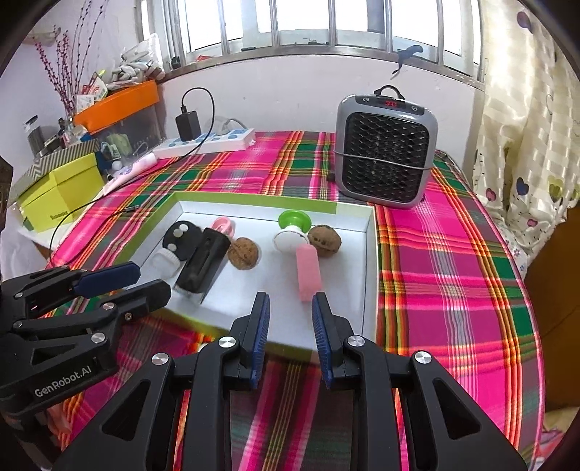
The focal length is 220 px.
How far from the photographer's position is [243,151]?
41.2 cm

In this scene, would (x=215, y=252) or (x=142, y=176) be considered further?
(x=142, y=176)

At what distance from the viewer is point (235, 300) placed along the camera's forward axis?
0.18 m

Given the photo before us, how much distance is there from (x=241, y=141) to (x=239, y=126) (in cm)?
11.8

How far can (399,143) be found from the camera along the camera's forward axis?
19.7cm

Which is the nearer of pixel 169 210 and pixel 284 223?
pixel 284 223

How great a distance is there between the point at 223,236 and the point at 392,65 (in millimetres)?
542

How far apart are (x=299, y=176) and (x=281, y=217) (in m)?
0.13

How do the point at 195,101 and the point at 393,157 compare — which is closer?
the point at 393,157

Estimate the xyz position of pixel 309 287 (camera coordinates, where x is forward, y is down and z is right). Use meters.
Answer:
(0.166, 0.034, 0.016)

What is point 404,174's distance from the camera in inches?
8.52

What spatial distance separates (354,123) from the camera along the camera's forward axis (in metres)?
0.20

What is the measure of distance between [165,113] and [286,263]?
665 millimetres

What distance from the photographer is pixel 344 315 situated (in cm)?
16.8

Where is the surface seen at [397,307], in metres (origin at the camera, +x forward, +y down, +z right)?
(0.168, 0.055, 0.093)

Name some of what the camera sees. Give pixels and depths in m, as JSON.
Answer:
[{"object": "grey fan heater", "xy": [385, 150], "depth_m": 0.208}]

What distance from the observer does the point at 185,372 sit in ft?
0.21

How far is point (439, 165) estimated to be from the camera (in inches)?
14.24
